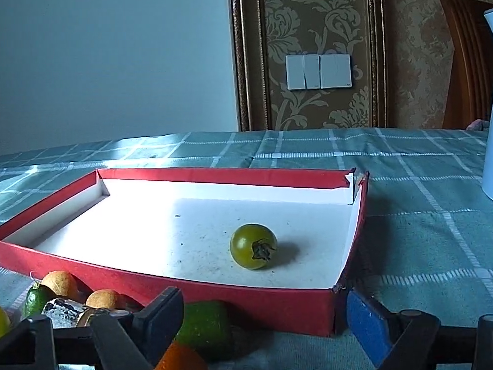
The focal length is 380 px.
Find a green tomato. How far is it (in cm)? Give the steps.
Position in the image: (254, 245)
Endpoints: (240, 265), (265, 226)
Apparent size = √((265 - 240)² + (265 - 226)²) = 46 px
Real size ≈ 3.4 cm
Depth = focal length · real size / apparent size = 380 · 3.4 / 46 = 28.1 cm
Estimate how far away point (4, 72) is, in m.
0.83
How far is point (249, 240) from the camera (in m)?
0.26
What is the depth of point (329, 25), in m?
0.88
